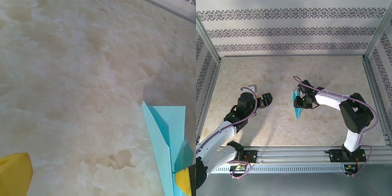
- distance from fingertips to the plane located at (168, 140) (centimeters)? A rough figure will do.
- 22 centimeters
